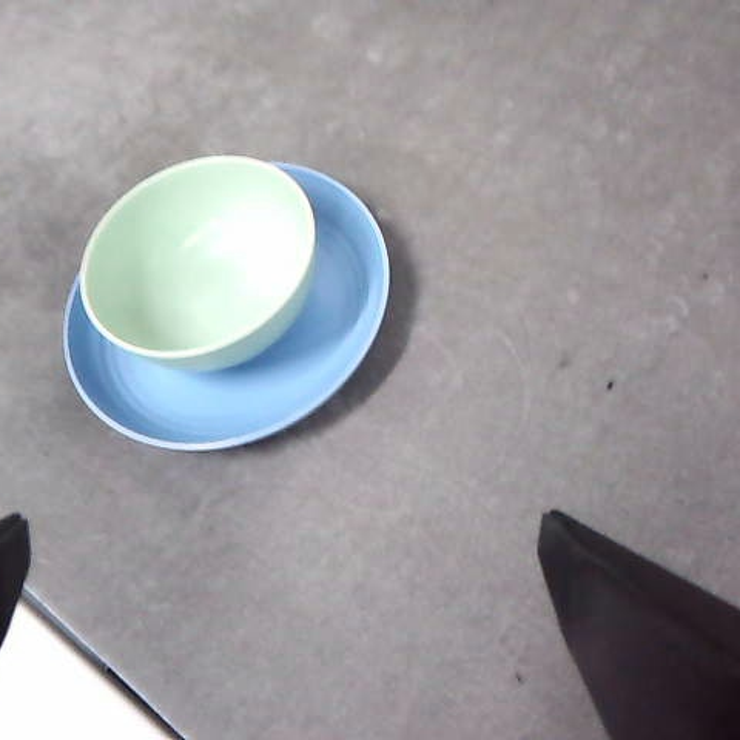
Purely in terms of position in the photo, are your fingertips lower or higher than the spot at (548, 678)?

The fingertips are higher in the photo.

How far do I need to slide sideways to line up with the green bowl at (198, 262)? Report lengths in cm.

5.4 centimetres to the left, roughly.

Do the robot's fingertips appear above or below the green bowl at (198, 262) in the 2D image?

In the 2D image, the robot's fingertips are below the green bowl at (198, 262).

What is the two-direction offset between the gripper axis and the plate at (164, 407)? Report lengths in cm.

It's 6.9 centimetres to the left and 9.4 centimetres down in the gripper's frame.

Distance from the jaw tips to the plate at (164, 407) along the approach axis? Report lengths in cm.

Around 26.0 centimetres to go.

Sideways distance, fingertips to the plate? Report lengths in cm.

It comes to 6.9 centimetres to the left.

